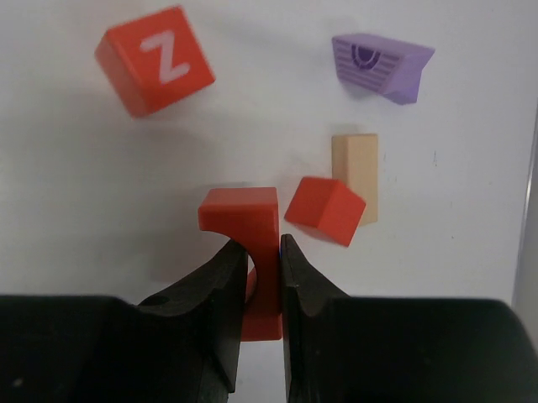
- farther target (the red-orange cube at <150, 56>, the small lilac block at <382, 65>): The small lilac block
